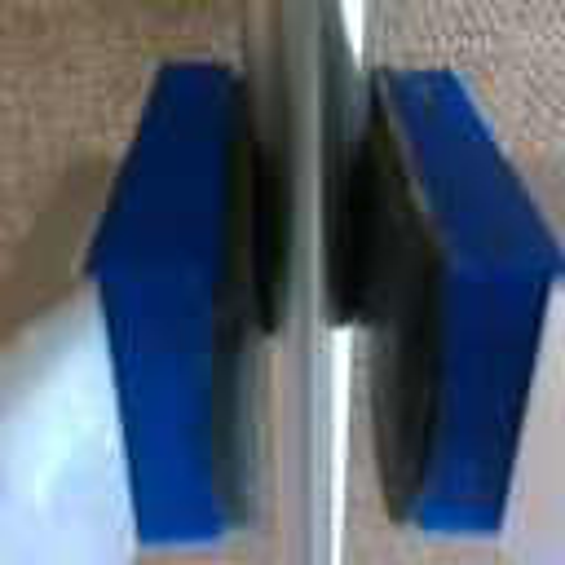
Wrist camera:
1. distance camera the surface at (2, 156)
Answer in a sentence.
The range from the camera to the surface at (2, 156) is 17.0 centimeters.
